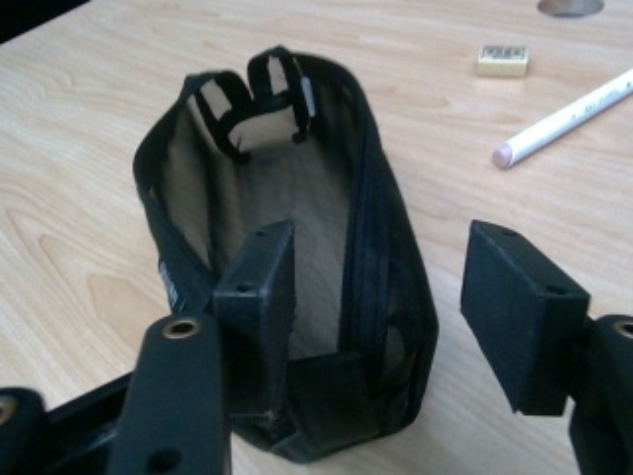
The distance separating the spot at (309, 222) and the open black pouch at (321, 236) is roughly 12 millimetres.
Of the spot at (34, 206) and the spot at (572, 107), the shallower in depth is the spot at (572, 107).
When the open black pouch at (321, 236) and the spot at (467, 373) are compared by camera distance, the farther is the open black pouch at (321, 236).
The image puts the spot at (531, 420) at a depth of 151 millimetres.
The distance between the lens and the spot at (622, 357) is 59 millimetres.
From the lens, the spot at (143, 248) is about 248 millimetres away.
The spot at (309, 222) lies at roughly 229 millimetres from the camera.
